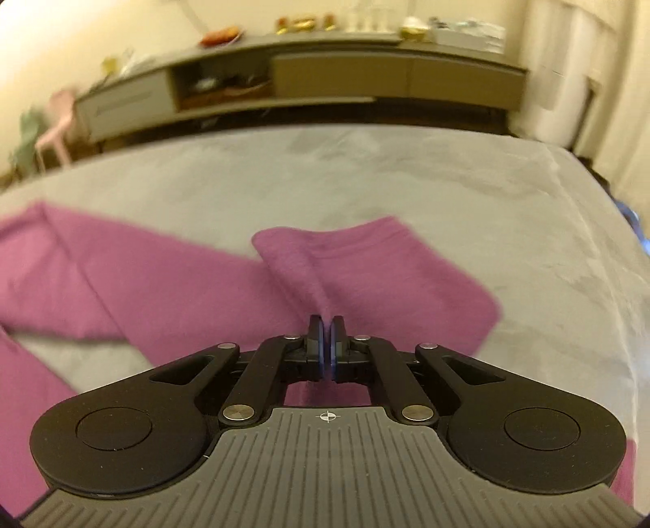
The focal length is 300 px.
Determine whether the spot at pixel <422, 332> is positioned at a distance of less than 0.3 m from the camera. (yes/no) yes
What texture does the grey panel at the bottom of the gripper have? Parallel raised ridges
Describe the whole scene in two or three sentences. A black and grey gripper with its fingertips close together is over a pinkish-purple piece of fabric lying on a pale marbled surface. Behind it, a long low cabinet with assorted items on top stands against a cream wall. Small pink and green chairs are at the left, and pale curtains hang at the right.
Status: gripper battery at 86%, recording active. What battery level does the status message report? 86%
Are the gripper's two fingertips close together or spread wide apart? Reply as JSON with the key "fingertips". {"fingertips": "close together"}
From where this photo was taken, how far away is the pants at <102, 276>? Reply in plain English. 0.190 m, roughly.
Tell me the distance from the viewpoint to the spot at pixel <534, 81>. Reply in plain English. Roughly 1.004 m.
